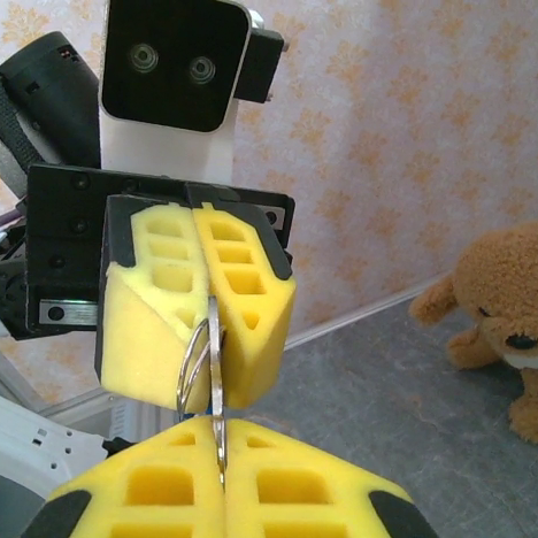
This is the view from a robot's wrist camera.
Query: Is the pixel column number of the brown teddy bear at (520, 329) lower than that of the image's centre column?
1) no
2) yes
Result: 1)
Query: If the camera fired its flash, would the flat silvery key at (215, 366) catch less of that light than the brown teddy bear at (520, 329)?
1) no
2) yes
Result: 1)
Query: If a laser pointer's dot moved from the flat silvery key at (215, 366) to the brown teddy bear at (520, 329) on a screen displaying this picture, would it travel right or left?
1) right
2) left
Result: 1)
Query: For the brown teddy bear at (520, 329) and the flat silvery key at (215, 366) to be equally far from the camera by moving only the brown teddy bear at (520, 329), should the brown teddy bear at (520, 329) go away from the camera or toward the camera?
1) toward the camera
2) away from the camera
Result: 1)
